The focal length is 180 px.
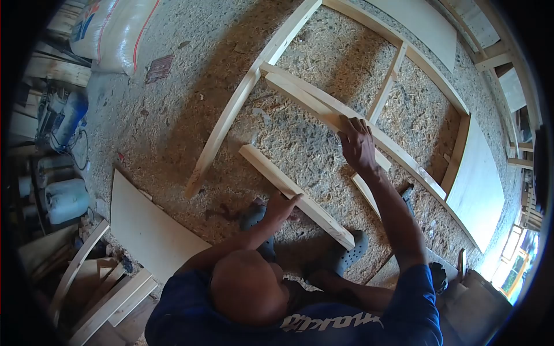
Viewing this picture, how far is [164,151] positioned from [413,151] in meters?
1.01

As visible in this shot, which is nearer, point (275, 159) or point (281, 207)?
point (281, 207)

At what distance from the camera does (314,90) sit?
18.03 inches

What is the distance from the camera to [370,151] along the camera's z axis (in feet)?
1.26

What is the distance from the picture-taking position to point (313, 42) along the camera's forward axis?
535 millimetres

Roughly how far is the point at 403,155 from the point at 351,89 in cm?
29.1

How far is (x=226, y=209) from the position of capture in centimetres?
61.8

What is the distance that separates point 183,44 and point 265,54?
0.49 metres

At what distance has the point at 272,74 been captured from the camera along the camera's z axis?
43.1 centimetres

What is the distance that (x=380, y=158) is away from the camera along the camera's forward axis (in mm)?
431

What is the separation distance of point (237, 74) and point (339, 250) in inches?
28.72

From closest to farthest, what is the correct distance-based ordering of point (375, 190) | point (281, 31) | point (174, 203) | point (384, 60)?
point (375, 190) → point (281, 31) → point (384, 60) → point (174, 203)

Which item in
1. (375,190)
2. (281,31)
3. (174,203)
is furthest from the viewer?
(174,203)

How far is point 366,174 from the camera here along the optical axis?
1.242ft

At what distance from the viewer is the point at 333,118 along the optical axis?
17.21 inches

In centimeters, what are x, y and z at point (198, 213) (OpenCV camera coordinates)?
(-31.2, 17.1, 64.4)

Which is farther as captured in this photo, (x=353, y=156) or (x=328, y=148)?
(x=328, y=148)

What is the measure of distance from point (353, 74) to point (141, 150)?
967 mm

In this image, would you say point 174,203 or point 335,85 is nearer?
point 335,85

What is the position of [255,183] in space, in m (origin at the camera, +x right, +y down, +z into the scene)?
(-0.076, 0.047, 0.611)

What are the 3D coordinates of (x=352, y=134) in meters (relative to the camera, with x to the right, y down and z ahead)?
(0.178, -0.084, 0.387)

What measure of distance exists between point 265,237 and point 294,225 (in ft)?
0.66

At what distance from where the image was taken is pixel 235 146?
0.60m
